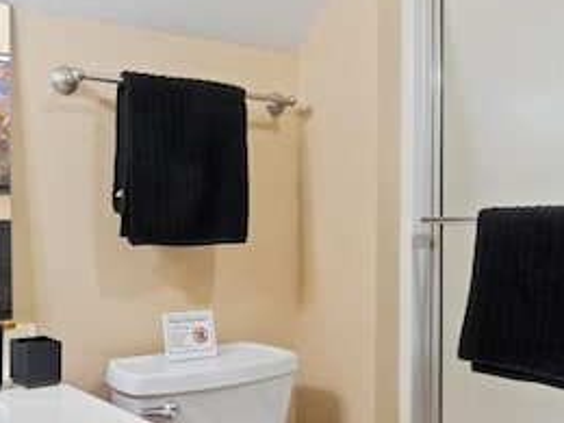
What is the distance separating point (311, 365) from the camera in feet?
6.81

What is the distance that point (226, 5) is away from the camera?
1.90 m

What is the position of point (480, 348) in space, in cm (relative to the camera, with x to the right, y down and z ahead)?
(45, 31, 164)

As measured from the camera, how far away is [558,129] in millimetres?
2048

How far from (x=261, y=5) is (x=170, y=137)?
48cm

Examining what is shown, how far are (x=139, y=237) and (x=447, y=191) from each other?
2.74 feet

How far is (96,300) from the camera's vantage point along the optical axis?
1.74 metres

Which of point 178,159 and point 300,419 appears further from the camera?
point 300,419

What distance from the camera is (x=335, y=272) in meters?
2.01

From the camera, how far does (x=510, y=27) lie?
2012 millimetres

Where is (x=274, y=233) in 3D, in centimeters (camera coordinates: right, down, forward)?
(-2, 6, 207)

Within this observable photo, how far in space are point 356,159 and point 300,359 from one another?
2.00 ft

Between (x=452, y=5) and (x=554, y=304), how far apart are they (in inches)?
33.8

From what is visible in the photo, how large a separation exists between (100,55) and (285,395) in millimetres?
955

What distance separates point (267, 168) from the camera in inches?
81.1

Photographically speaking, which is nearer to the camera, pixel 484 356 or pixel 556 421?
pixel 484 356

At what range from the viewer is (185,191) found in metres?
1.76

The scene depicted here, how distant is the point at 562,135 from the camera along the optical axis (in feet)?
6.72

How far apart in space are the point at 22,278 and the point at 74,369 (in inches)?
10.1

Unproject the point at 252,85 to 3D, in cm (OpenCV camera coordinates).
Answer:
(-8, -35, 203)
